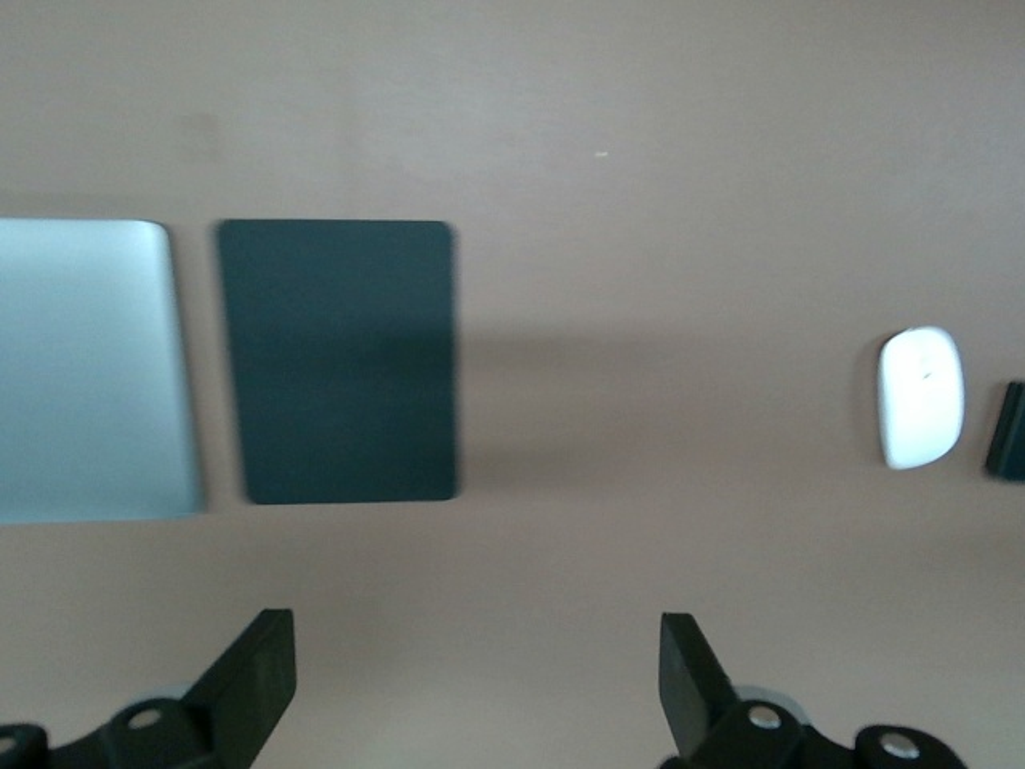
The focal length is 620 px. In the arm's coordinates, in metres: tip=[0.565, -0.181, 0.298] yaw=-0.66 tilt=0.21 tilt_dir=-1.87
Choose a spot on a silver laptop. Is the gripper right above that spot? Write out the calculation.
Silver laptop: at (98, 444)
Going straight down, the gripper lands at: (470, 360)
Offset right in the picture ≈ -0.265 m
Offset up in the picture ≈ -0.048 m
Picture right, in the arm's axes = (cos(yaw), sin(yaw)) = (cos(-0.66), sin(-0.66)) = (0.790, -0.613)
Picture up, in the arm's axes = (-sin(yaw), cos(yaw)) = (0.613, 0.790)
Move = offset right × picture right + offset up × picture up = -0.265 × (0.790, -0.613) + (-0.048) × (0.613, 0.790) = (-0.239, 0.125) m
New position = tip + move = (0.565, -0.181) + (-0.239, 0.125) = (0.326, -0.056) m
Distance to move = √((-0.239)² + 0.125²) = 0.270 m
Lined up (within 0.02 m)? 0.270 ≥ 0.02, so no
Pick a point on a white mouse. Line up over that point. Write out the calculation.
White mouse: at (920, 361)
Going straight down, the gripper lands at: (470, 360)
Offset right in the picture ≈ 0.339 m
Offset up in the picture ≈ -0.010 m
Picture right, in the arm's axes = (cos(yaw), sin(yaw)) = (cos(-0.66), sin(-0.66)) = (0.790, -0.613)
Picture up, in the arm's axes = (-sin(yaw), cos(yaw)) = (0.613, 0.790)
Move = offset right × picture right + offset up × picture up = 0.339 × (0.790, -0.613) + (-0.010) × (0.613, 0.790) = (0.262, -0.216) m
New position = tip + move = (0.565, -0.181) + (0.262, -0.216) = (0.827, -0.397) m
Distance to move = √(0.262² + (-0.216)²) = 0.340 m
Already lined up (within 0.02 m)? 0.340 ≥ 0.02, so no
